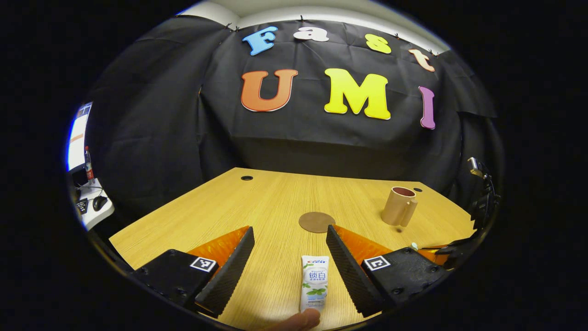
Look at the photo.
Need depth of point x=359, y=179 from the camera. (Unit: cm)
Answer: 67.5 cm
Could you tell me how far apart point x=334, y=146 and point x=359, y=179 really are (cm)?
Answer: 22.8 cm
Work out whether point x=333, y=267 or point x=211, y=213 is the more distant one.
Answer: Point x=211, y=213
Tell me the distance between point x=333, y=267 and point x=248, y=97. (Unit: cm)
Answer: 81.0 cm
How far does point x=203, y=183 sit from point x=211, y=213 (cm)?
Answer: 45.5 cm
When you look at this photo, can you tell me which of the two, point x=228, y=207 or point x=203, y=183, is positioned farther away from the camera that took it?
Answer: Point x=203, y=183
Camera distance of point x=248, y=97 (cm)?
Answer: 64.1 cm
